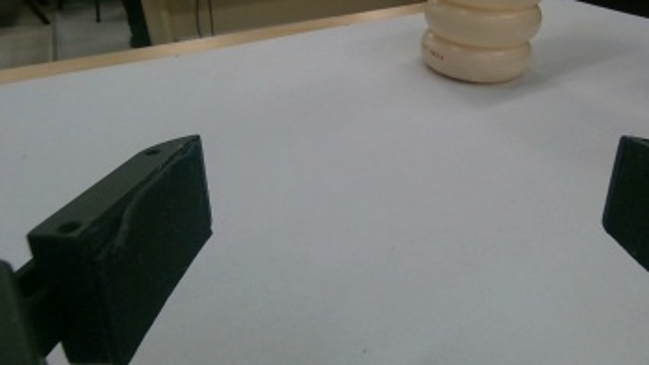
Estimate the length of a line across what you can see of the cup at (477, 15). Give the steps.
Actual size: about 9.7 cm
Edges: (426, 10), (540, 23)
Size in pixels = sqrt((540 - 426)^2 + (23 - 10)^2) = 115 px
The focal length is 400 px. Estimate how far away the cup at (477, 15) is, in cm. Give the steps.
Distance from the camera = focal length * actual size / size in pixels = 400 * 9.7 / 115 = 33.7 cm
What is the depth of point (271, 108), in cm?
30.7
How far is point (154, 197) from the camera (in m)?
0.072
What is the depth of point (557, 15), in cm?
55.5
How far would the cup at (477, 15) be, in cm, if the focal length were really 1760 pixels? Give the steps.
Distance from the camera = focal length * actual size / size in pixels = 1760 * 9.7 / 115 = 148.5 cm
